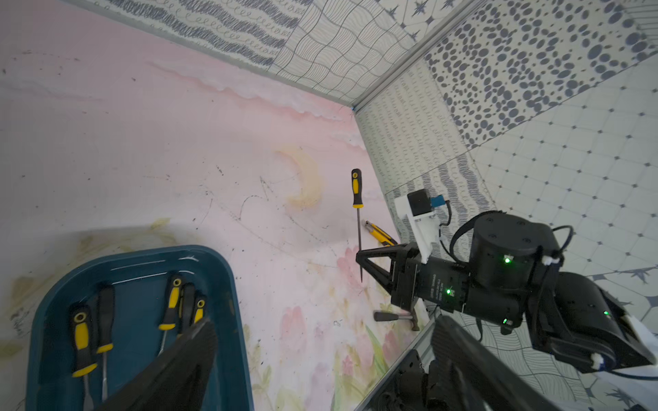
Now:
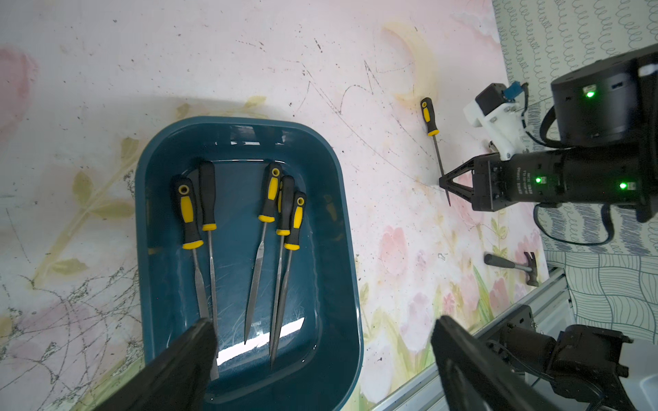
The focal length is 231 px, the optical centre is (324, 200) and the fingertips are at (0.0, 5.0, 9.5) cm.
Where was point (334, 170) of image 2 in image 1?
[228, 277]
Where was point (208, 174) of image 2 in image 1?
[108, 298]
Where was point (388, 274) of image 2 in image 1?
[289, 352]
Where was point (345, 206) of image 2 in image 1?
[236, 304]
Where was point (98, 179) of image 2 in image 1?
out of view
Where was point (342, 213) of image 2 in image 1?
[235, 310]
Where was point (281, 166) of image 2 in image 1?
[182, 276]
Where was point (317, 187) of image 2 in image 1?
[217, 288]
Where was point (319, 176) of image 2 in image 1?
[217, 280]
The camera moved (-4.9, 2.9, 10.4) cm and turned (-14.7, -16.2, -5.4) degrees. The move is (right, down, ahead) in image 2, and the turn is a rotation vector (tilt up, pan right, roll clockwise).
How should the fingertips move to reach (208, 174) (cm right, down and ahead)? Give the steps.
In image 1: (108, 298)
Lens distortion: small, but non-square pixels can throw off triangulation
Depth ≈ 21.9 cm
Right of the camera ≈ -11.0 cm
Down from the camera ≈ -2.3 cm
Offset = (right, down, depth) - fingertips = (-11.0, -2.3, 21.9) - (0.0, 5.0, 9.5) = (-11.0, -7.3, 12.4) cm
If I closed now, would that point be between the fingertips? no
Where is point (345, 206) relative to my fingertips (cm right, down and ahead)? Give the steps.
In image 1: (236, 304)
Lens distortion: small
Corrected for the turn = (236, 304) rotated by (14.7, 16.2, 5.4) degrees = (303, 230)
Shift in x = 303 - 345 = -42 px
Pixels from centre = 303 - 324 = -21 px
Depth = (focal length * move right - pixels from centre * move ahead) / shift = (231 * (-4.9) - (-21) * 10.4) / (-42) = (-1131.9 - (-218.4)) / (-42) = -913.5 / (-42) = 21.8 cm
Right of the camera = (x - centre x) * depth / focal length = (345 - 324) * 21.8 / 231 = 2.0 cm
Down from the camera = (y - centre y) * depth / focal length = (206 - 200) * 21.8 / 231 = 0.6 cm
Offset = (right, down, depth) - fingertips = (2.0, 0.6, 21.8) - (0.0, 5.0, 9.5) = (2.0, -4.4, 12.3) cm
If I closed now, would that point be between the fingertips? no
